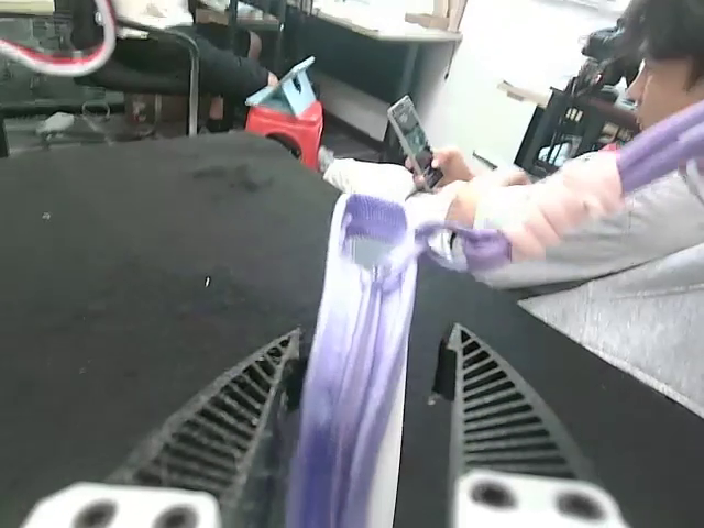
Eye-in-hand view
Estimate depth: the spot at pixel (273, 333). 41.0 centimeters
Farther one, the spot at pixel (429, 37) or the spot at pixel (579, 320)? the spot at pixel (429, 37)
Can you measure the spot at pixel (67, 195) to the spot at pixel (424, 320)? 38.7 centimeters
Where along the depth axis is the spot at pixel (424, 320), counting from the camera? 46.0 centimeters
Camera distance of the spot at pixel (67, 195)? 52.2 centimeters
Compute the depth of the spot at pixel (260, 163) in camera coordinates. 66.8 centimeters
